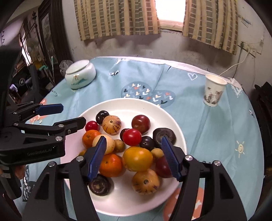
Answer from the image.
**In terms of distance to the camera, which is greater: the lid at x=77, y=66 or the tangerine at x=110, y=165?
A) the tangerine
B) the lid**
B) the lid

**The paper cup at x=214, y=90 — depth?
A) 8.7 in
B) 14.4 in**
A) 8.7 in

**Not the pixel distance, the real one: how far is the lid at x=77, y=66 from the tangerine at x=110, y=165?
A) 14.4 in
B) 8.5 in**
A) 14.4 in

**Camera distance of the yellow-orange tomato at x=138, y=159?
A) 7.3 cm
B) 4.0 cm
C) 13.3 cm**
C) 13.3 cm

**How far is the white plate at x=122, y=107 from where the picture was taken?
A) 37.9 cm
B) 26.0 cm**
B) 26.0 cm

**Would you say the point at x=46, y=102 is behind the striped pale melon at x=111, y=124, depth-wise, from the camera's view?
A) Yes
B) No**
A) Yes

